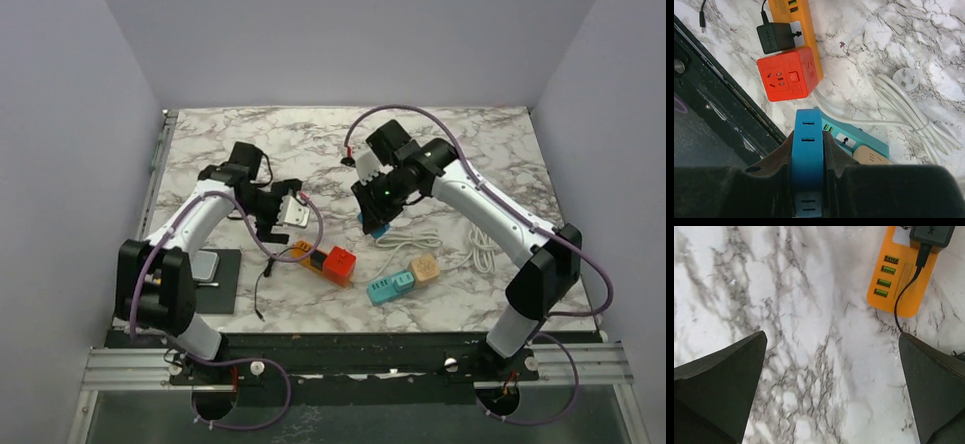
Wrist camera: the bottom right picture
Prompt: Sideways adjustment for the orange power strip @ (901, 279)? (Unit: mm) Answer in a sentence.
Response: Seen from the wrist camera, the orange power strip @ (901, 279) is offset from the fingertips by 59 millimeters to the right.

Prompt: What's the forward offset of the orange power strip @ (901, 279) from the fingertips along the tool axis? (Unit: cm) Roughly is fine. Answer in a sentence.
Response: Along the tool axis, the orange power strip @ (901, 279) sits beyond the tool tip by 7 centimeters.

